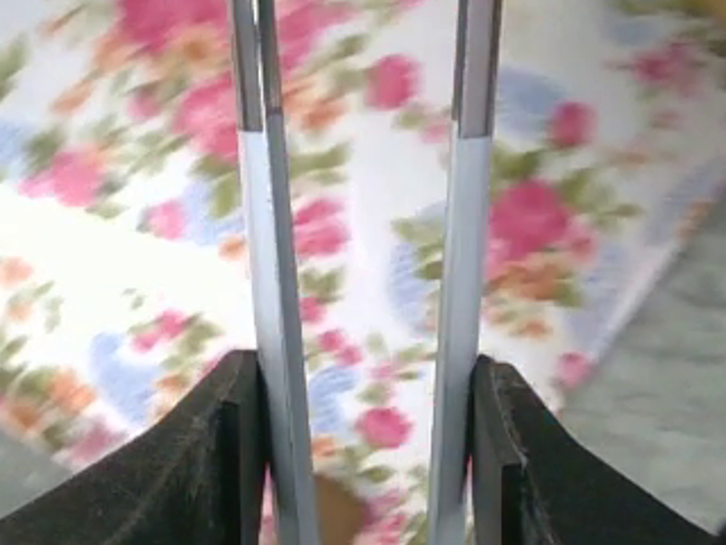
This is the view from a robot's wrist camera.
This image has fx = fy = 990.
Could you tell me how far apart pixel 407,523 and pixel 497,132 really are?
About 128 mm

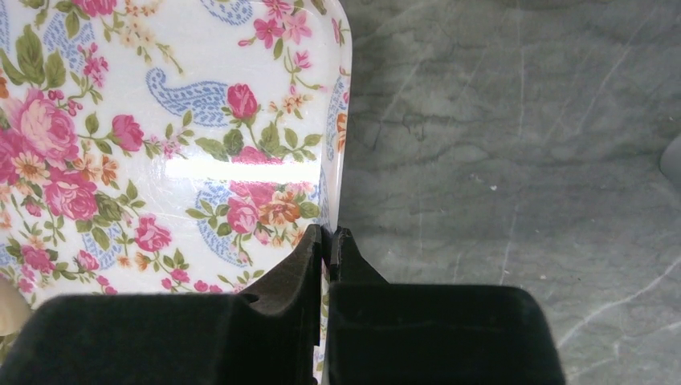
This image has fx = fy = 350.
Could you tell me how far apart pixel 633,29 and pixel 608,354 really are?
About 164 mm

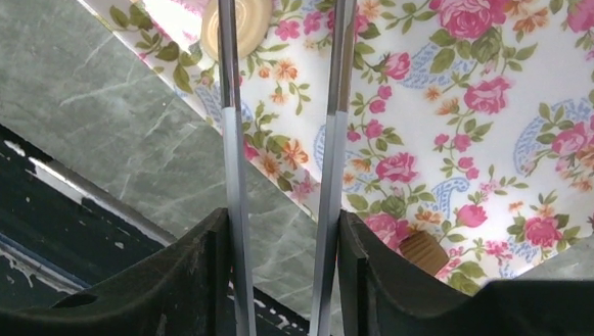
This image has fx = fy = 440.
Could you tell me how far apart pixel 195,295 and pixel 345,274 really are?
About 38 mm

